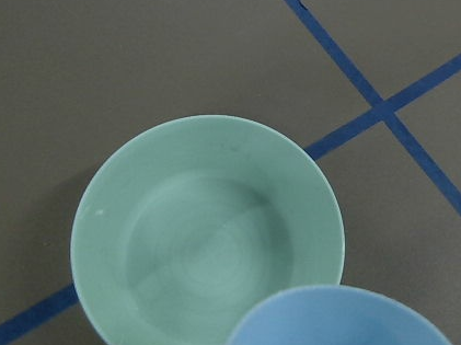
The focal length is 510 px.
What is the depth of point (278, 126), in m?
0.301
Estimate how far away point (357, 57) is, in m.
0.330
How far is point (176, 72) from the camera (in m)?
0.304
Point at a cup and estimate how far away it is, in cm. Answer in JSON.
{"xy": [210, 215], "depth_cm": 26.6}
